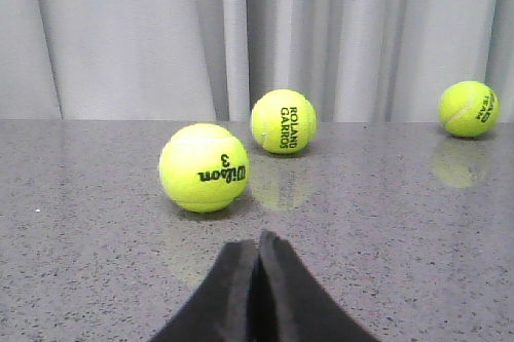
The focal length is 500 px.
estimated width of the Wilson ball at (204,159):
6.5 centimeters
